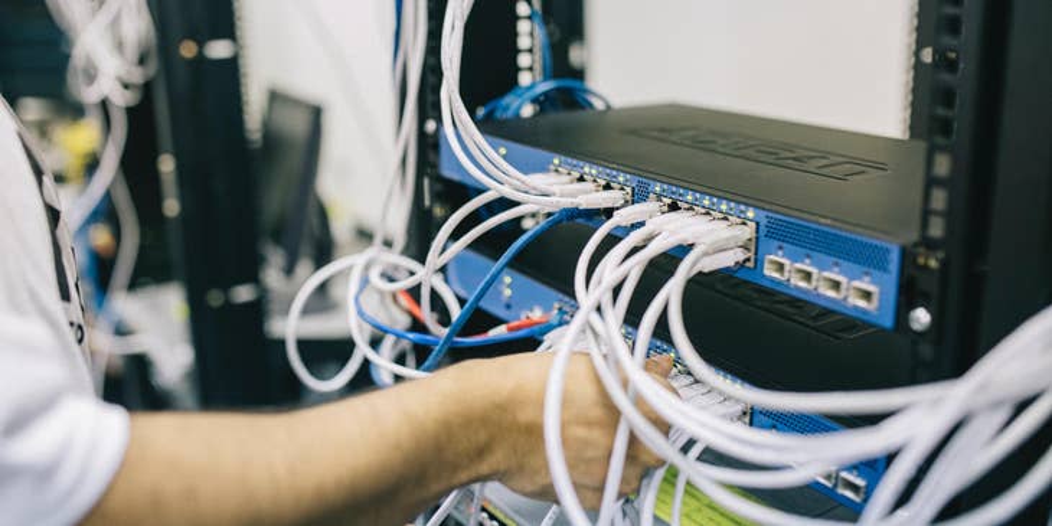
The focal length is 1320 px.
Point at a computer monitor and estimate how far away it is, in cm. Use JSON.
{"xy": [291, 182], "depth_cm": 233.2}
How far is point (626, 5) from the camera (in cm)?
227.6
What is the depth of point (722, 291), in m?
1.193
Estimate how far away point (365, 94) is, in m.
2.893
